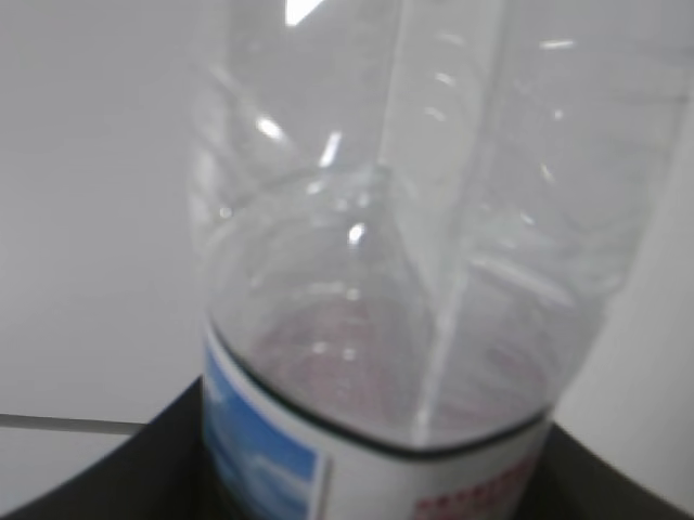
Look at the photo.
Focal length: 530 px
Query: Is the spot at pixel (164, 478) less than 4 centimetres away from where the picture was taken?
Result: No
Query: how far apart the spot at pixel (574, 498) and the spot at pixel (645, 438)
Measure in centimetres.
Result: 24.0
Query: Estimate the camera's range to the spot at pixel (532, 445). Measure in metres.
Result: 0.083
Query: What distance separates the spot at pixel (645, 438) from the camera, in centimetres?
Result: 26.9
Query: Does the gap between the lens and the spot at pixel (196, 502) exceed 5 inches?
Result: No
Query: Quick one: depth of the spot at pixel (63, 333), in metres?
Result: 0.332
